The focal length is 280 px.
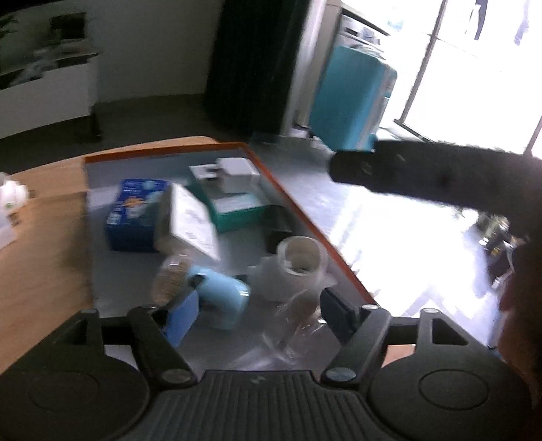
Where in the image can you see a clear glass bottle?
(291, 329)

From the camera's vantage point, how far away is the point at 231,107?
1334mm

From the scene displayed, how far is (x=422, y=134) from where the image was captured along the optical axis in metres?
2.18

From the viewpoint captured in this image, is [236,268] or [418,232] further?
[418,232]

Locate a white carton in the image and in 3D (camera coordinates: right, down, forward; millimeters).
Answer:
(194, 217), at (-74, -3, 264)

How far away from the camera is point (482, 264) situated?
4.008 feet

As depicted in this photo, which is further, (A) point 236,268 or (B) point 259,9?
(B) point 259,9

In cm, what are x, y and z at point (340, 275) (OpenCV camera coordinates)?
(6.6, 5.1, 25.3)

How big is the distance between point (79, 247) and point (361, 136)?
1310mm

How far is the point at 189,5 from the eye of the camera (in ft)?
3.72

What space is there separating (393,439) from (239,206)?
27.8 cm

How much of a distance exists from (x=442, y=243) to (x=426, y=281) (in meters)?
0.37

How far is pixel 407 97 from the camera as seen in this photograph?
2.13m

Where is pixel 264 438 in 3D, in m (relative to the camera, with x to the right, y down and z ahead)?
(-0.001, 0.040, 0.040)

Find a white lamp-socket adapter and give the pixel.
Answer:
(295, 269)

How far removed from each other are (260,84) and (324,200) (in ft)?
1.97

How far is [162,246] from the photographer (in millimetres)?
224

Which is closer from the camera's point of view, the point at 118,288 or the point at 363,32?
the point at 118,288

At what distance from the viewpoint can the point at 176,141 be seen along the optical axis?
449mm

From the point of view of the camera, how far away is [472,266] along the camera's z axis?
116.7cm
